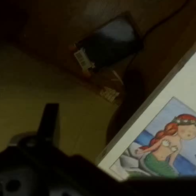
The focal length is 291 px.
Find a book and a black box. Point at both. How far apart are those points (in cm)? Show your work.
Book: at (185, 107), depth ≈ 28.4 cm
Black box: at (111, 45), depth ≈ 82.1 cm
Difference across the image ≈ 12.1 cm
Depth difference = 82.1 − 28.4 = 53.7 cm
Total distance = √(difference across the image² + depth difference²) = √(12.1² + 53.7²) = 55.0 cm
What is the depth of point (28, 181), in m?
0.114
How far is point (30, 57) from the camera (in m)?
0.866
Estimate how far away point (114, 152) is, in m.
0.318
